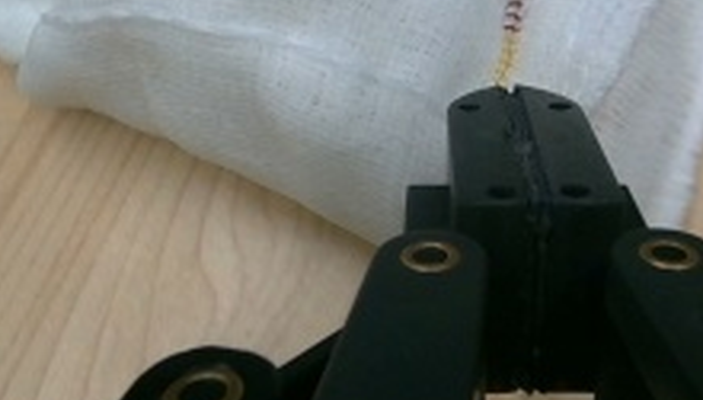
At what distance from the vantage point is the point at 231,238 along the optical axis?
0.147 m

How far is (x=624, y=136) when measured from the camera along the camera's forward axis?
120mm

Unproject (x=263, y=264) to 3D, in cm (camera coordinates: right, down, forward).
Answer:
(-1.7, 1.3, 14.3)

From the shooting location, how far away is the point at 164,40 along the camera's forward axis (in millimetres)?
125

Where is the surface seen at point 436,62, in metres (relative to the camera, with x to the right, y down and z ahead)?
(0.015, -0.024, 0.120)

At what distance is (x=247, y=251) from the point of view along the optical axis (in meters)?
0.145

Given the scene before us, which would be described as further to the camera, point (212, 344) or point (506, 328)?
point (212, 344)

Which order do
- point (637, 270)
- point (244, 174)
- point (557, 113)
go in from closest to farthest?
1. point (637, 270)
2. point (557, 113)
3. point (244, 174)

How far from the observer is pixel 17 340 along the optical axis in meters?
0.149

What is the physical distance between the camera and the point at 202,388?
6.5 centimetres

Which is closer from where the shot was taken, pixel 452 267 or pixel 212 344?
pixel 452 267

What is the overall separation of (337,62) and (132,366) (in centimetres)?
7.0

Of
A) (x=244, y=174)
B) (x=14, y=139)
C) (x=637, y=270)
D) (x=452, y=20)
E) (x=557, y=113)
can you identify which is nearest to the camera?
(x=637, y=270)

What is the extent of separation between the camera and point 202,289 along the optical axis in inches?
5.66

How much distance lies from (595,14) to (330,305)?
75 mm

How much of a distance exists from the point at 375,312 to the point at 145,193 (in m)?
0.099

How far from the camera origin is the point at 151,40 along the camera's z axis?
12.6 cm

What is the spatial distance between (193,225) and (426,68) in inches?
2.40

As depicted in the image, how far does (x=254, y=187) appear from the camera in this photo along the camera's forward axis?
0.493ft

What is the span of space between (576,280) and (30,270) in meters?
0.118

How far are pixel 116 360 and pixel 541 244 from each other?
94 mm

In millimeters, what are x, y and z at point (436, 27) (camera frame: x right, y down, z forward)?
(15, -31, 122)

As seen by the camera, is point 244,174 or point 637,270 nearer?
point 637,270
